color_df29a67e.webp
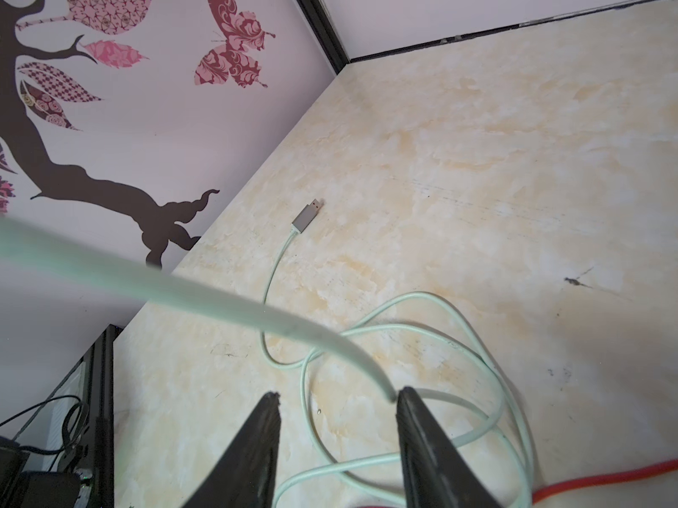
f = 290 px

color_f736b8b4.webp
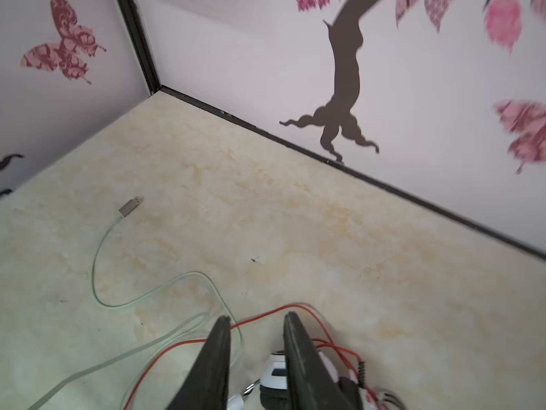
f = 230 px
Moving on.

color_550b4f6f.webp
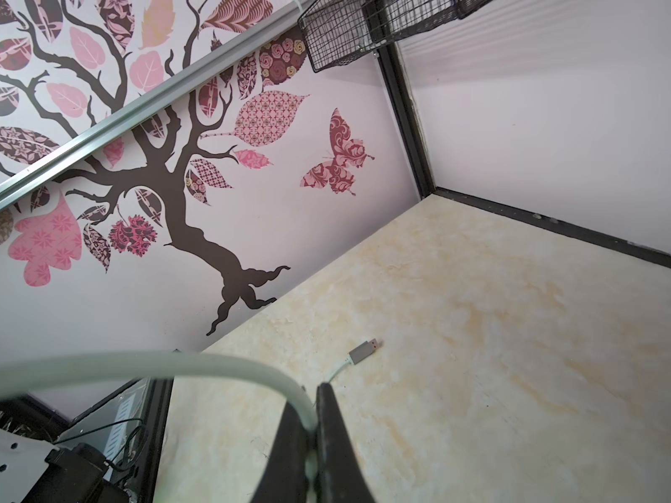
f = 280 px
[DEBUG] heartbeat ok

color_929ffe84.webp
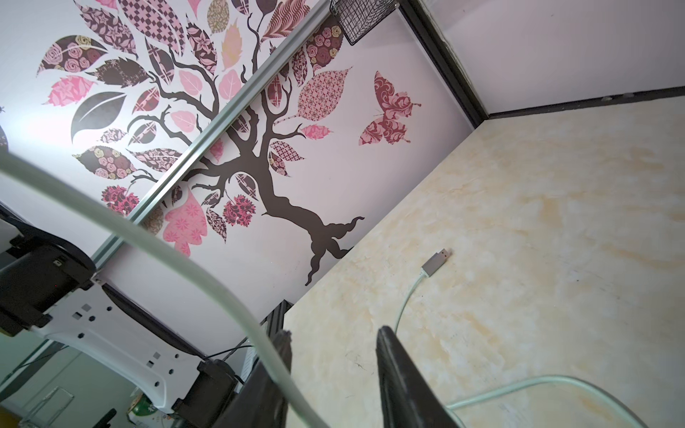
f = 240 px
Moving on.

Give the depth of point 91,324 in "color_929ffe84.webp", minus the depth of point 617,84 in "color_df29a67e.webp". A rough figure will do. 55 millimetres
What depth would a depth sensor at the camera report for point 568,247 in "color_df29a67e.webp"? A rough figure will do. 202 millimetres
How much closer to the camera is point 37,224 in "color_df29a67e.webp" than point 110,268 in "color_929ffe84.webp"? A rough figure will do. 178 millimetres
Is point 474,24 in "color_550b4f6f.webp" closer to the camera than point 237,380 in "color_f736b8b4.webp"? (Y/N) N
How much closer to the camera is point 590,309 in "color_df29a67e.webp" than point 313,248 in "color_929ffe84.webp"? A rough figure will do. 519 millimetres
